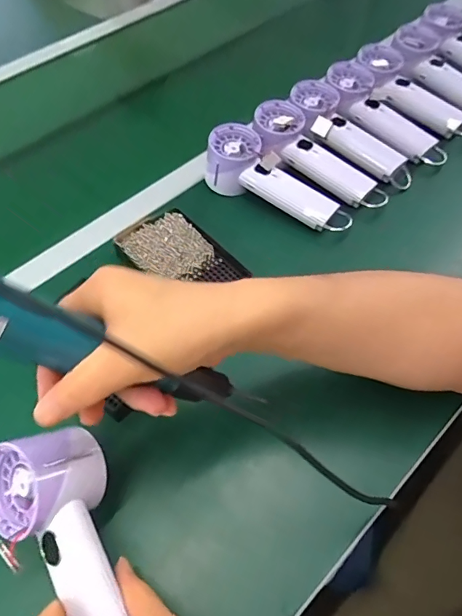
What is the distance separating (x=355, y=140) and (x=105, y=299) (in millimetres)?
454

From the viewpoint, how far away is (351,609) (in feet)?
1.453

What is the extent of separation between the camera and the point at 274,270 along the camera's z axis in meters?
0.580

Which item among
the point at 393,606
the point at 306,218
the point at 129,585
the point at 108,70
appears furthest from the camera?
the point at 108,70

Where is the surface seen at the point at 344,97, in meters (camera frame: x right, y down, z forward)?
(0.147, -0.277, 0.599)

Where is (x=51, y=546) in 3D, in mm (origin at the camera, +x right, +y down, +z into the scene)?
(-118, 155, 278)

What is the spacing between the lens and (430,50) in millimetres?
676

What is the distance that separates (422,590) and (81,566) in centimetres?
34.4

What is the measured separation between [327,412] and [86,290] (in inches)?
10.63

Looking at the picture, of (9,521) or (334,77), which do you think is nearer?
(9,521)

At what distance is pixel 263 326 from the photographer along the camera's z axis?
0.271 meters

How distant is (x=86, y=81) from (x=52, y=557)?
4.006 feet

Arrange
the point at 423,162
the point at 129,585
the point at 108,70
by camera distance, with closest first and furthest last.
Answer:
the point at 129,585, the point at 423,162, the point at 108,70

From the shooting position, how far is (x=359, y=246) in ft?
1.805

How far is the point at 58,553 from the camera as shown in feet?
0.907

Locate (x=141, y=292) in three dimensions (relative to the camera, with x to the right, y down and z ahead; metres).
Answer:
(-0.054, -0.009, 0.258)

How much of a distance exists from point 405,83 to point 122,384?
62.2 centimetres

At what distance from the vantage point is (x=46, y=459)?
28.1cm

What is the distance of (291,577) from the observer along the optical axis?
34.0cm

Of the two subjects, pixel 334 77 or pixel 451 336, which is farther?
pixel 334 77

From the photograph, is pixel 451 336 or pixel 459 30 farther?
pixel 459 30

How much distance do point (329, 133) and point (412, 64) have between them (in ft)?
0.685

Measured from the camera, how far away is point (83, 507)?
288 mm
